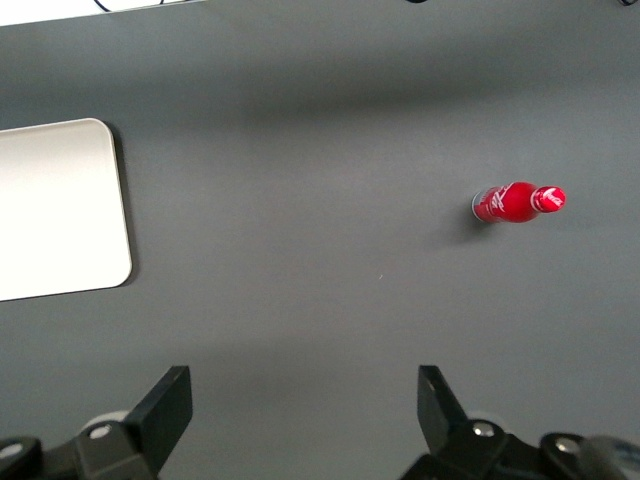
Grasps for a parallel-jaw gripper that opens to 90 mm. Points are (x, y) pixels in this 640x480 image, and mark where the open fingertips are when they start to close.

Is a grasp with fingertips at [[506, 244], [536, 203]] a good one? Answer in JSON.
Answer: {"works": false, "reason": "finger_hits_object"}

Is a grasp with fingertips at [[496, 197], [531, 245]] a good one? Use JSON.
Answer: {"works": false, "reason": "misses"}

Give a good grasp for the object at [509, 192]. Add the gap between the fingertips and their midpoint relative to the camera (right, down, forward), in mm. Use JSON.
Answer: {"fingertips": [[530, 179], [536, 223]], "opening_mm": 50, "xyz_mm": [236, -44, 433]}

